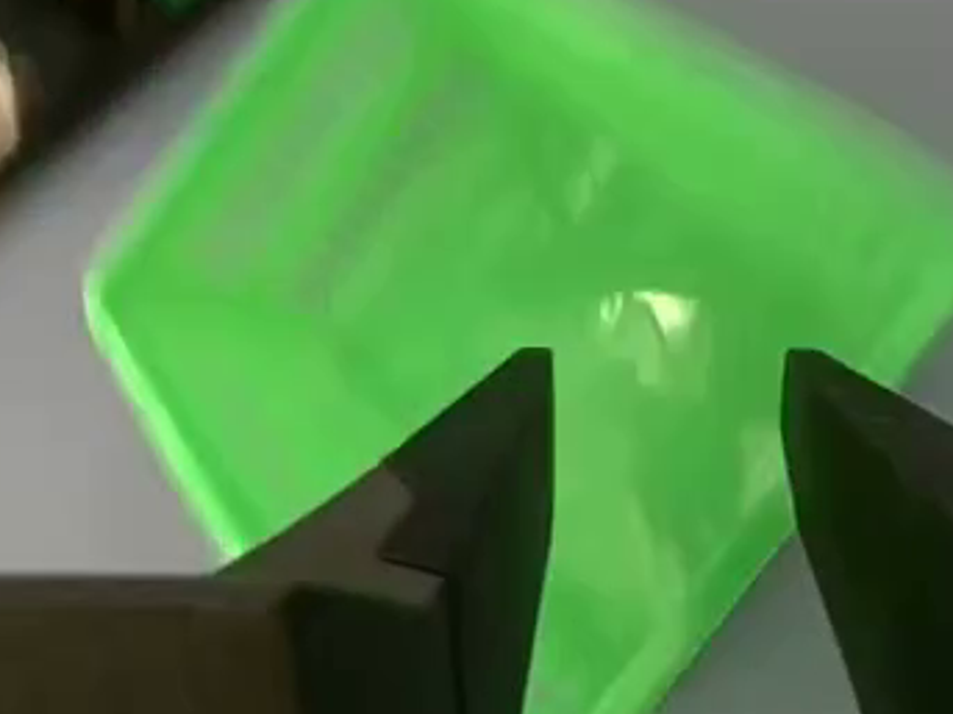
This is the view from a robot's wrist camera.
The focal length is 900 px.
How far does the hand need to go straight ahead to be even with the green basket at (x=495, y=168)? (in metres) 0.124
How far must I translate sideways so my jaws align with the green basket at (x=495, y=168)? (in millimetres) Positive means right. -33
